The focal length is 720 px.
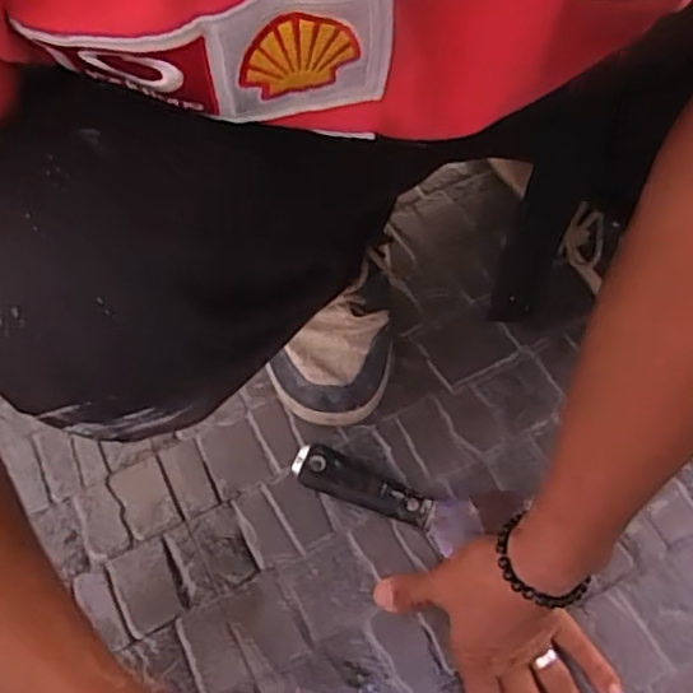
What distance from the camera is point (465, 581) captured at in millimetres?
435

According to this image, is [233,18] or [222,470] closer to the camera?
[233,18]

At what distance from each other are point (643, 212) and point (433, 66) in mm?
116

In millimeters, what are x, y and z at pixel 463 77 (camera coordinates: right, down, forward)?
(42, -98, 263)

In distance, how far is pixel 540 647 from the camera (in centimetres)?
46.8

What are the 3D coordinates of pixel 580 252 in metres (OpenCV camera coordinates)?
(0.196, -0.078, 0.606)

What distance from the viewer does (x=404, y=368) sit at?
23.59 inches

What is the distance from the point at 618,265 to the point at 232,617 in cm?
34.9

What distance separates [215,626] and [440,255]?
0.366 metres

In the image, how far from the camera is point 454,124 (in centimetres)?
28.2

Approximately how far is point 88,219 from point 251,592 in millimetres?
356

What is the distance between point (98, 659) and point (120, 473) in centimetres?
23.5

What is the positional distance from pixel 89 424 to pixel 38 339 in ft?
0.164

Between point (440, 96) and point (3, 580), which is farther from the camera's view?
point (3, 580)

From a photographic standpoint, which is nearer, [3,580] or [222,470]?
[3,580]

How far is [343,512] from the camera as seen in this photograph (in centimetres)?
53.4

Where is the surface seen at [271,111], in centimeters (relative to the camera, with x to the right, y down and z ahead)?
(-2.6, -8.1, 24.8)

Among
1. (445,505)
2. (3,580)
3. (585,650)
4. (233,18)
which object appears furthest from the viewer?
(445,505)

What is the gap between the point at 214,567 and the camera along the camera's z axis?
516mm

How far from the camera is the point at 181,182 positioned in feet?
0.775

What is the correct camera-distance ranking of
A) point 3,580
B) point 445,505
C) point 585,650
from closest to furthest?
point 3,580, point 585,650, point 445,505

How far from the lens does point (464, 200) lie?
693mm

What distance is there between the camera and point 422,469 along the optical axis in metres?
0.553
